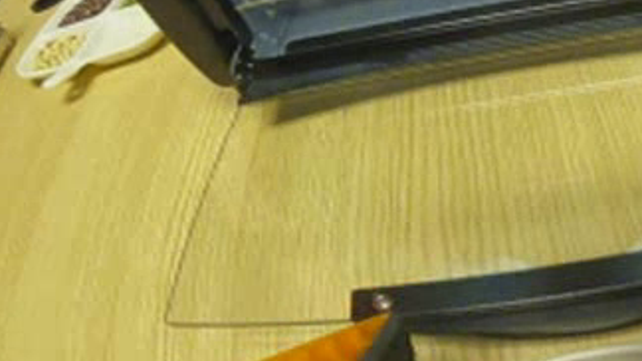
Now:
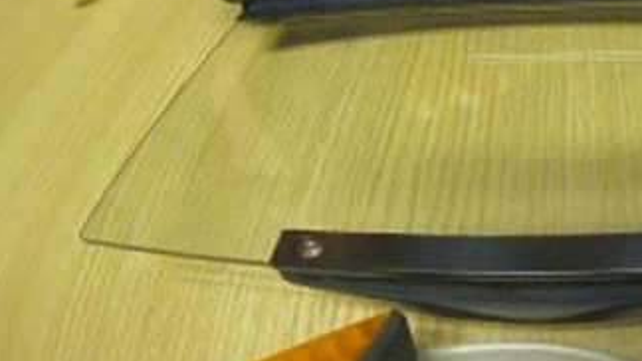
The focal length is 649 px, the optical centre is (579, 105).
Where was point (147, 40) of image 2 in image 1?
[148, 129]
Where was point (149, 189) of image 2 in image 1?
[195, 272]
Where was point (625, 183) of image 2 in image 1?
[627, 203]
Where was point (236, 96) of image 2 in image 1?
[256, 172]
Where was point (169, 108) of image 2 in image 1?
[191, 193]
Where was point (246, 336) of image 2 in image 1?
out of view
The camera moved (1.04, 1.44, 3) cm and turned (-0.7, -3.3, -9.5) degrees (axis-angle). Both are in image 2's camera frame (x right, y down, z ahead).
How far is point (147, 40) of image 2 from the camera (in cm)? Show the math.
Match in image 1: (148, 129)
Lens distortion: too large to triangulate
Estimated depth ≈ 32.0 cm
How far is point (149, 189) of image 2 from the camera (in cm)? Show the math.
Match in image 1: (195, 272)
Lens distortion: too large to triangulate
Estimated depth ≈ 22.9 cm
